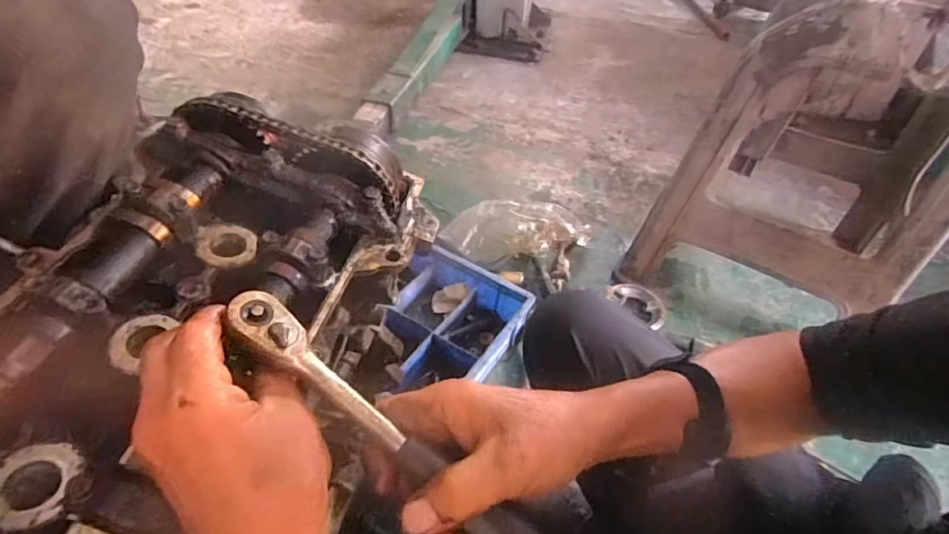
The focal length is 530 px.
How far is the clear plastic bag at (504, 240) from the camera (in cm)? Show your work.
Edge pixels: (442, 228), (570, 278)
Physical size ≈ 30.5 cm
Size in the image = √((570 - 442)² + (278 - 228)²) = 137 px
Distance from the camera = focal length × physical size / size in the image = 530 × 30.5 / 137 = 118.0 cm
